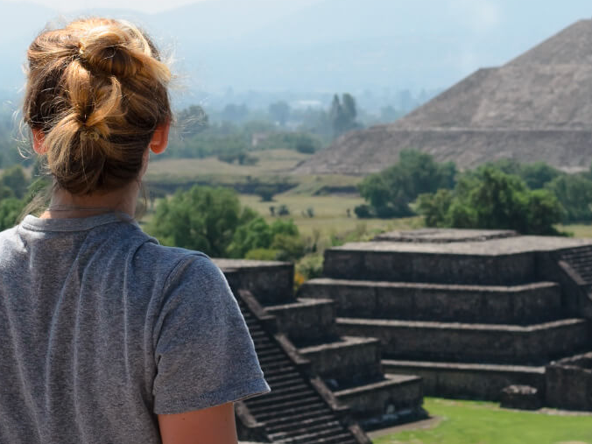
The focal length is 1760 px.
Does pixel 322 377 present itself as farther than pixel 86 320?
Yes

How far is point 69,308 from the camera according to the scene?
3.93 m

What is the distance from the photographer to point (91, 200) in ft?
13.3

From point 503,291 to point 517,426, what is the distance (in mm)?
6024

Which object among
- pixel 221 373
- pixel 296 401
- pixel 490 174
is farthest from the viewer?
pixel 490 174

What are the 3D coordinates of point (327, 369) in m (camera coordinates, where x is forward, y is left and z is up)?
(40.53, -0.74, -3.38)

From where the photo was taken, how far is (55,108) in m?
4.02

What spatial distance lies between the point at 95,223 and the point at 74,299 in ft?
0.60

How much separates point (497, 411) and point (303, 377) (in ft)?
19.1

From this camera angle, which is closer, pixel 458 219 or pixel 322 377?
pixel 322 377

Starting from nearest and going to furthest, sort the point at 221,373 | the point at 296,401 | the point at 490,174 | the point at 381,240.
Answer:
the point at 221,373, the point at 296,401, the point at 381,240, the point at 490,174

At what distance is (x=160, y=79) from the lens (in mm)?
3931

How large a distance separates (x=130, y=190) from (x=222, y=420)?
0.62 metres

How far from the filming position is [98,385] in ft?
12.7

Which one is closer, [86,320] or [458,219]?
[86,320]

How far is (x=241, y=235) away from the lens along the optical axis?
66.0 meters

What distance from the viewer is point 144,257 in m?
3.88

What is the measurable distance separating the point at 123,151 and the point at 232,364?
1.86 feet

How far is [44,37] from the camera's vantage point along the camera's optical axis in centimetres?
401

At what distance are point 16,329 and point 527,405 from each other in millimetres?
39378

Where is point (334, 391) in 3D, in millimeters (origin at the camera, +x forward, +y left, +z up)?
(40090, -888, -3845)

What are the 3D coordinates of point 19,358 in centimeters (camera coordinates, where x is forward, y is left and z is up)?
(398, 62, -31)

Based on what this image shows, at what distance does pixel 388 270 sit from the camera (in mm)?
47821
